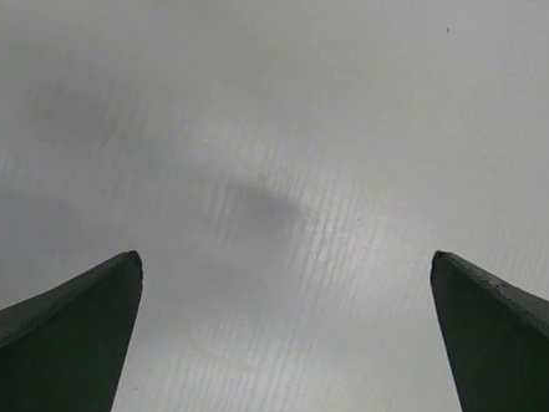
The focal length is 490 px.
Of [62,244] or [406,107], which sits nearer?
[62,244]

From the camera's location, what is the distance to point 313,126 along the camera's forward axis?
8.64 inches

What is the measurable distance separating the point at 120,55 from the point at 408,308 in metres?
0.173

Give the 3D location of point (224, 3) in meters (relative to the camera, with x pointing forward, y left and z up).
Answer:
(0.207, 0.021, 0.086)

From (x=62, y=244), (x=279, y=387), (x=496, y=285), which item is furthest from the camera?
(x=279, y=387)

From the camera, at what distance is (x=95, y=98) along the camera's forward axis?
19.8 cm

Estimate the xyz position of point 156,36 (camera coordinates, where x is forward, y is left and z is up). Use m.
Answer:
(0.202, 0.049, 0.069)

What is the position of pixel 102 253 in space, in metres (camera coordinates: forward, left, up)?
(0.204, 0.071, -0.019)

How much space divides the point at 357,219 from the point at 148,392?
0.394ft

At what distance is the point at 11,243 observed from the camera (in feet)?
0.641

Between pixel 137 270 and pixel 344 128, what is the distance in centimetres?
11.8

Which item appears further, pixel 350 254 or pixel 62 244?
pixel 350 254

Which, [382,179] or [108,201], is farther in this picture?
[382,179]

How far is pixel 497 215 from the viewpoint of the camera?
0.244 m

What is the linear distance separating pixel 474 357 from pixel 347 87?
0.141 meters

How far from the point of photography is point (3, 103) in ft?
0.627

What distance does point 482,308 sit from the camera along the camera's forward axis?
10.9 cm

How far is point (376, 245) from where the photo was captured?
23.1cm

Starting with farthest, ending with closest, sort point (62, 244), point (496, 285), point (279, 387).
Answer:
point (279, 387) → point (62, 244) → point (496, 285)

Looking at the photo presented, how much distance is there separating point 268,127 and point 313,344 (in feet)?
0.333

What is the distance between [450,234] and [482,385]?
13.8 centimetres

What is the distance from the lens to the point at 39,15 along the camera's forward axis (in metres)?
0.192

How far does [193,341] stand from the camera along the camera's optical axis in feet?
0.706
